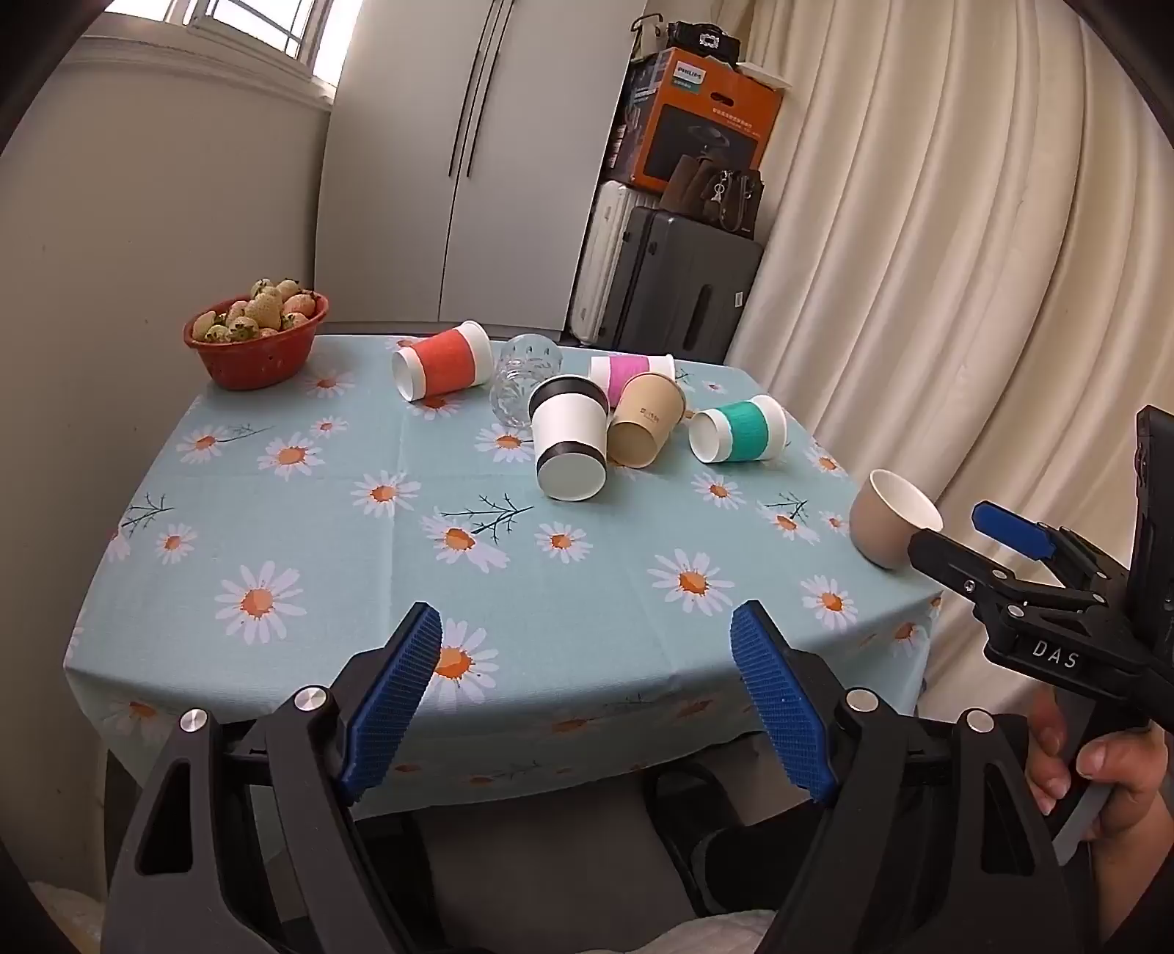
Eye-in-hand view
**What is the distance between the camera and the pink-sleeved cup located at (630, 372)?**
18.4 in

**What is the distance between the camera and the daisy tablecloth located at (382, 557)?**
11.0 in

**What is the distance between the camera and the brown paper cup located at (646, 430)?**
15.6 in

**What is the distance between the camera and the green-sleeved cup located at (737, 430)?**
17.2 in

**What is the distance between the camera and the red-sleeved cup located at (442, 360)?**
16.5 in

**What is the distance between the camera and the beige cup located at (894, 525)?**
13.9 in

